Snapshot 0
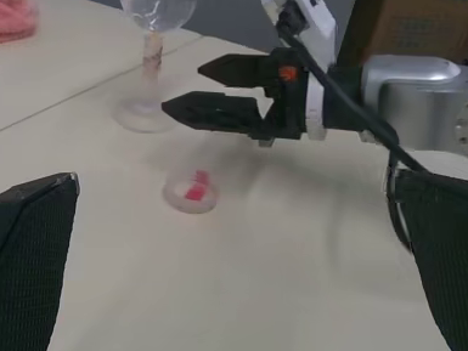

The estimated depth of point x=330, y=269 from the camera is 31.2 centimetres.
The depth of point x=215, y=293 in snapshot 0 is 27.8 centimetres.
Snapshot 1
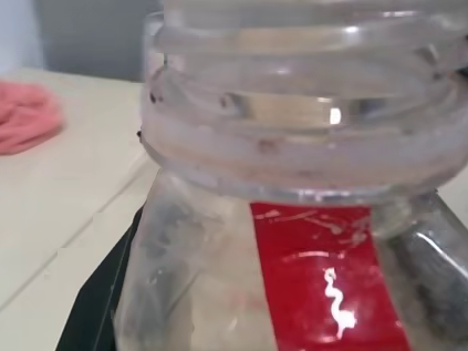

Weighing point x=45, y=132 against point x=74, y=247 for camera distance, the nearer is point x=74, y=247.
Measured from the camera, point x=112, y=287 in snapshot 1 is 7.0 centimetres away.
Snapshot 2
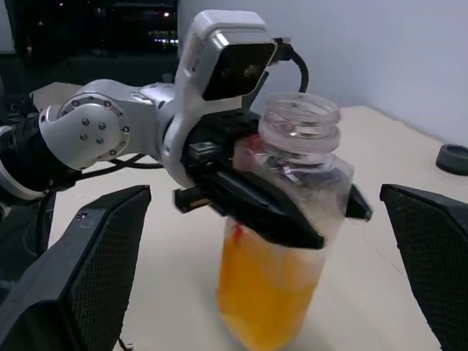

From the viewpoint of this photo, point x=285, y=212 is 15.3 centimetres away.
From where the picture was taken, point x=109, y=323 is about 7.3 centimetres away.
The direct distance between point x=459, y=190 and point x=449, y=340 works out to 59.6 centimetres.
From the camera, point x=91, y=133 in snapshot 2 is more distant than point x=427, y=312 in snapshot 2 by 17.1 centimetres.
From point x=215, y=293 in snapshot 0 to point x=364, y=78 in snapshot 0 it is 16.8 centimetres.
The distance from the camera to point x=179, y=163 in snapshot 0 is 38.1 centimetres.
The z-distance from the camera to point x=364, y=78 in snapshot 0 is 31.9 centimetres.
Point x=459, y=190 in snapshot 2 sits 57.2 centimetres from the camera.
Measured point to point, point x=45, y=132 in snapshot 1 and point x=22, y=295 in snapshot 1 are 26.3 centimetres apart.
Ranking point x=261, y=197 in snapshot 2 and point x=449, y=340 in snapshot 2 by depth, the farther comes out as point x=261, y=197 in snapshot 2.
